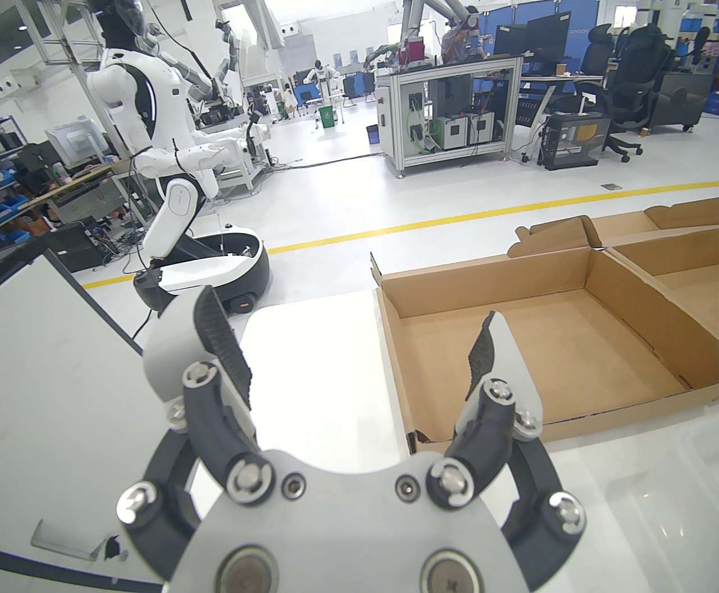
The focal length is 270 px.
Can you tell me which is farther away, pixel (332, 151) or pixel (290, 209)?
pixel (332, 151)
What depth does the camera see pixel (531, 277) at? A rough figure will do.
0.4m
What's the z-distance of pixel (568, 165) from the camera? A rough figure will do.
2.5m
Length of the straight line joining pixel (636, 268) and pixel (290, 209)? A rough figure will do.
2.8m
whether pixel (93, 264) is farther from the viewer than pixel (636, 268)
yes
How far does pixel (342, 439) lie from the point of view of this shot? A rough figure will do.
0.3m
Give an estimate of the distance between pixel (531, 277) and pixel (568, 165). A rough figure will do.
3.1m
